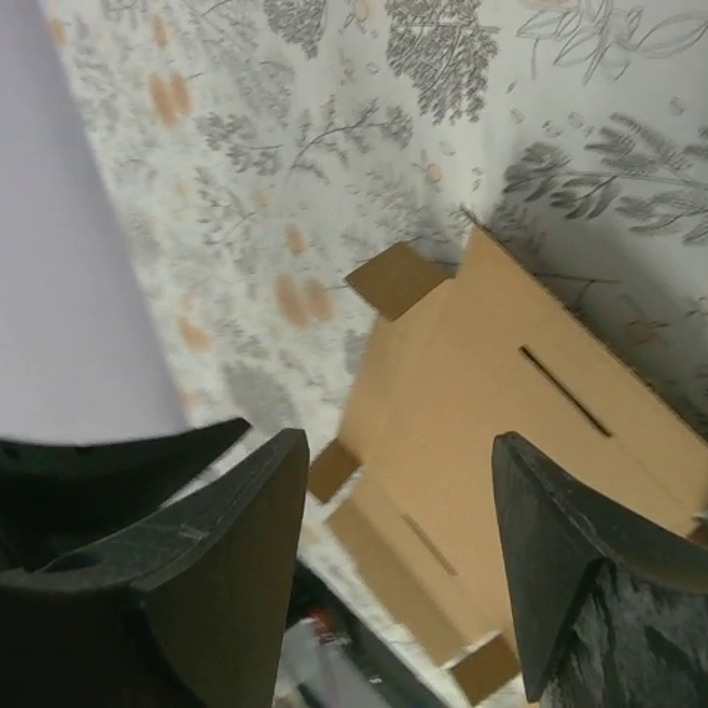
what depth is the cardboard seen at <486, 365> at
29.3 centimetres.
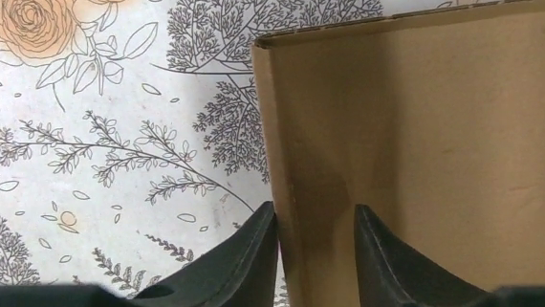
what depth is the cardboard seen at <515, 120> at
16.2 centimetres.
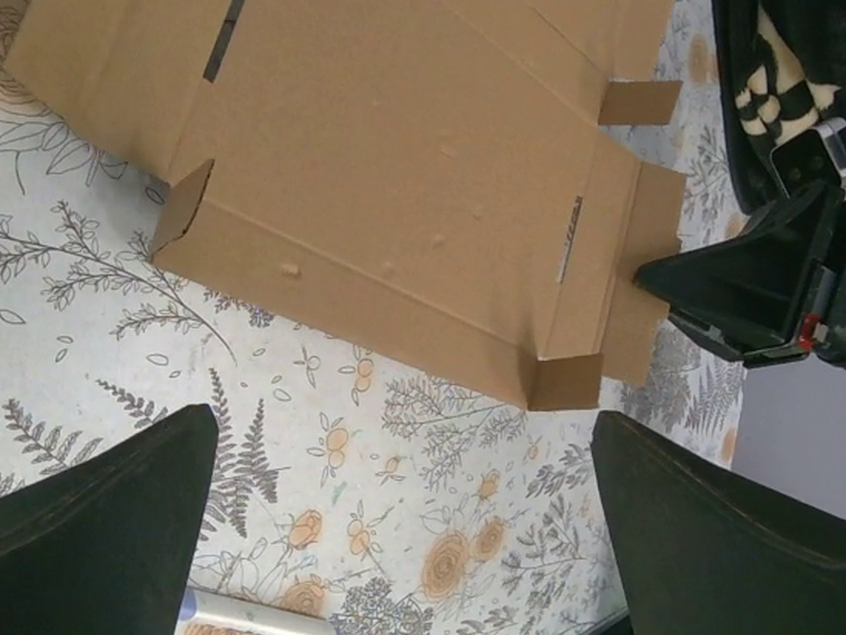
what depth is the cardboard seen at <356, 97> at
26.2 centimetres.
